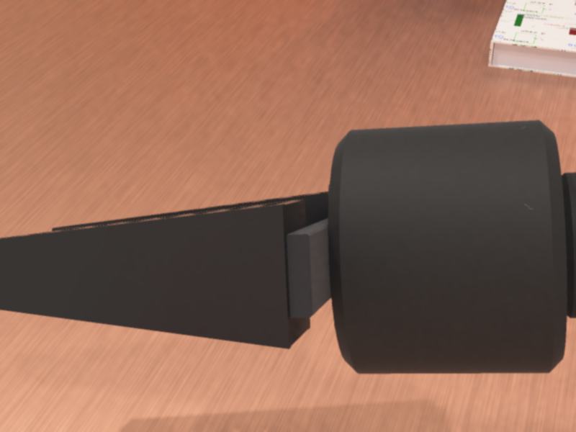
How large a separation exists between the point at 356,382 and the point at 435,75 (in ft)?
1.01

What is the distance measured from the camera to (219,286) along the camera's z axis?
24.6cm

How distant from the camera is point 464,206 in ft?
0.85

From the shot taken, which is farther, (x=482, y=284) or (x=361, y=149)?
(x=361, y=149)

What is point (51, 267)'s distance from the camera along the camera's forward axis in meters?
0.27

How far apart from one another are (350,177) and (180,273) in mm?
55

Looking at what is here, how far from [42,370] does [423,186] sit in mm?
214

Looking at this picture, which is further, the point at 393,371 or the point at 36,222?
the point at 36,222

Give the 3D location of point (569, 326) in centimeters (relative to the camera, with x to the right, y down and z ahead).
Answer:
(12.5, 4.9, 43.2)

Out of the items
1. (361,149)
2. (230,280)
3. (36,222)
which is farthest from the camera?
(36,222)

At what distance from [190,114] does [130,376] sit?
0.24 metres

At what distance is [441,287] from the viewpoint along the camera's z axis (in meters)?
0.26

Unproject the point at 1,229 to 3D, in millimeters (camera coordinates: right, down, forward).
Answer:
(-146, 7, 497)

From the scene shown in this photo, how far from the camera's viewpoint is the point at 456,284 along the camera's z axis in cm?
25.8

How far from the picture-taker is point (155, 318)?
255mm

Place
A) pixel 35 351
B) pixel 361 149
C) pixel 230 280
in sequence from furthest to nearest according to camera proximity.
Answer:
pixel 35 351, pixel 361 149, pixel 230 280

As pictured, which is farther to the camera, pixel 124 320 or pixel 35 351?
pixel 35 351

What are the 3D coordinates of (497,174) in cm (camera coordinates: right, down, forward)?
(5.6, -1.1, 26.1)

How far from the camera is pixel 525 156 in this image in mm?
263

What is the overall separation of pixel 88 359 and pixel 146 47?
1.092 feet

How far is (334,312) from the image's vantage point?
27.0 cm

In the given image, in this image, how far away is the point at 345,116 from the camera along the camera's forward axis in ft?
1.98

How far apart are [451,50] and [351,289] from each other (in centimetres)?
45.7
